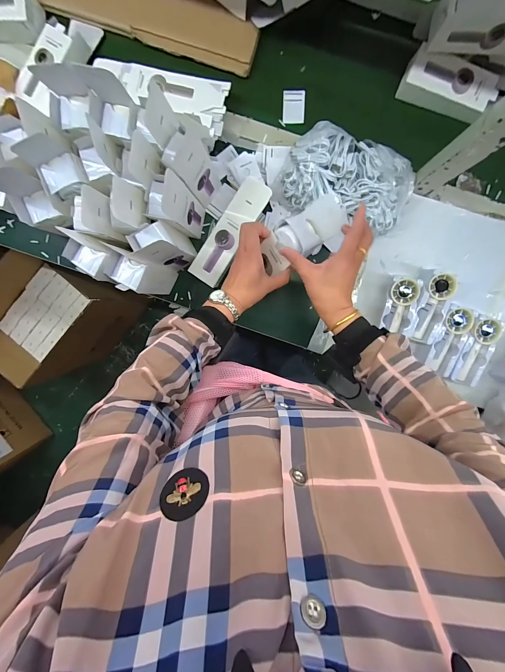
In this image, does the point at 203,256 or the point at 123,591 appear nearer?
the point at 123,591

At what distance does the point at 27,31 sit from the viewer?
59.7 centimetres

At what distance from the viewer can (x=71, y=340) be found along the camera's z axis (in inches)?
40.84

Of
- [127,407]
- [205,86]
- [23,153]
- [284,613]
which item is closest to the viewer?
[284,613]

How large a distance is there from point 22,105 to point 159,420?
52.6 cm

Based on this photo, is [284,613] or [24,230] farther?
[24,230]

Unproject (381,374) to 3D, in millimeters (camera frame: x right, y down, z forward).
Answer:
(176, 53, 380)

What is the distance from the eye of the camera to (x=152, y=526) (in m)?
0.180

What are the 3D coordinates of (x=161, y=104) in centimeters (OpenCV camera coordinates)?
(-14.4, -36.8, 44.3)

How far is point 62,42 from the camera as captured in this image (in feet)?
1.853

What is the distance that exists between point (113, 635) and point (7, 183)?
25.19 inches

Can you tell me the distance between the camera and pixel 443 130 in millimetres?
606

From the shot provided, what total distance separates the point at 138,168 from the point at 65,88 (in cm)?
19.3

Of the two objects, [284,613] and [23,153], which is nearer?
[284,613]

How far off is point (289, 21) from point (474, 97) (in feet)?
1.349

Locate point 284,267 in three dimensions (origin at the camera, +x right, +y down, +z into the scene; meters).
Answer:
(0.057, -0.120, 0.488)

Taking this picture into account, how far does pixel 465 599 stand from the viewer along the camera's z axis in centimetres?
14.4

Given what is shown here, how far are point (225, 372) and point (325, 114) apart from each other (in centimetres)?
62.7

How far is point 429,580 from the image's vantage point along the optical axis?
0.150 metres

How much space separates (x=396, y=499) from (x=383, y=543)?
0.099 feet

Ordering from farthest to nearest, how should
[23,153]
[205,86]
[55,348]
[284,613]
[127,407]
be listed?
[55,348]
[205,86]
[23,153]
[127,407]
[284,613]

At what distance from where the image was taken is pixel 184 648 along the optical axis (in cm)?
13.0

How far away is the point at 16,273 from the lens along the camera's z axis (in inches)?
41.13
